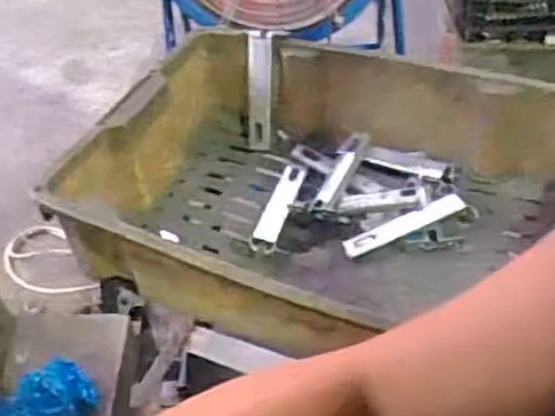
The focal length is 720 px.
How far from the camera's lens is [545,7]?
1645 millimetres

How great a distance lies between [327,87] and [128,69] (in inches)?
50.96

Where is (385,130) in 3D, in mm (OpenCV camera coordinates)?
(144, -103, 963)

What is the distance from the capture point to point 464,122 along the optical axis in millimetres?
910

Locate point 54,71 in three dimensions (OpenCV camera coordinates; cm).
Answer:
(-67.3, -41.3, 219.5)

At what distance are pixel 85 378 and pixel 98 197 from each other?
34.1 centimetres

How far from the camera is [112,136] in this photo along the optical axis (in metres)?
0.842

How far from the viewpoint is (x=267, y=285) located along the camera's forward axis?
2.200 feet

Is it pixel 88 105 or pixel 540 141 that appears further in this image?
pixel 88 105

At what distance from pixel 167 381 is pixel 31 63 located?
1308mm

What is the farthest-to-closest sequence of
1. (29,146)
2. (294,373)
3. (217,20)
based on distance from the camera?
(29,146)
(217,20)
(294,373)

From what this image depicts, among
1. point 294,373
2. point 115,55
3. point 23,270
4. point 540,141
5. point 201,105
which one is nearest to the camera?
point 294,373

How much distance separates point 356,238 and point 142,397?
0.684 meters

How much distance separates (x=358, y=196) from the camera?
0.921 meters

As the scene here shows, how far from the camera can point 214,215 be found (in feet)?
3.037

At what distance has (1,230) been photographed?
1772 mm

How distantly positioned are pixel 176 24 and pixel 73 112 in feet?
2.634

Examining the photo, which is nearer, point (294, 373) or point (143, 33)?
point (294, 373)

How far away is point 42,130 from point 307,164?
1286 mm

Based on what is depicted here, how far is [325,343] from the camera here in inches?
29.15

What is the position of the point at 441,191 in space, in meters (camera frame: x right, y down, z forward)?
(0.207, -0.021, 0.910)

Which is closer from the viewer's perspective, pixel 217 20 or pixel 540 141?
pixel 540 141

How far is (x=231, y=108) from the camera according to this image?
1048mm
